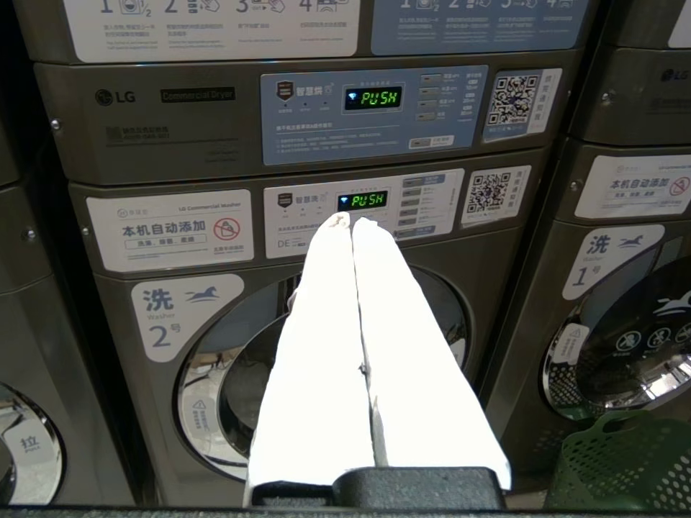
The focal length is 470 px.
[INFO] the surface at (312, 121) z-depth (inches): 21.4
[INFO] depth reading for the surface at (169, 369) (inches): 27.3
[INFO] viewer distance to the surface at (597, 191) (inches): 29.9
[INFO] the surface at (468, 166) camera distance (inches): 26.2
